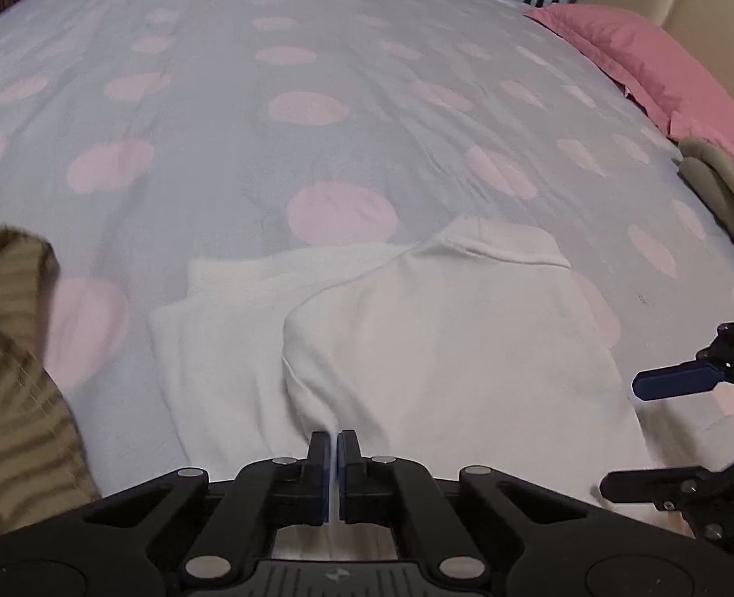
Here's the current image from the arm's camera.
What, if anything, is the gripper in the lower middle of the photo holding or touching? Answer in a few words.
Possibly a fold of the white cloth
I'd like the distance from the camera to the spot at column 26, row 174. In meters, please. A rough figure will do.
0.26 metres.
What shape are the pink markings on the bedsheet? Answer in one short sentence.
They are round dots, some of which look oval from this angle.
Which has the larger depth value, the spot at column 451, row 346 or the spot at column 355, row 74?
The spot at column 355, row 74.
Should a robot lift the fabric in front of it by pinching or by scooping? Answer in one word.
Pinching
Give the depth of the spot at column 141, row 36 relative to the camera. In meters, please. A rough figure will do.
0.47 metres.
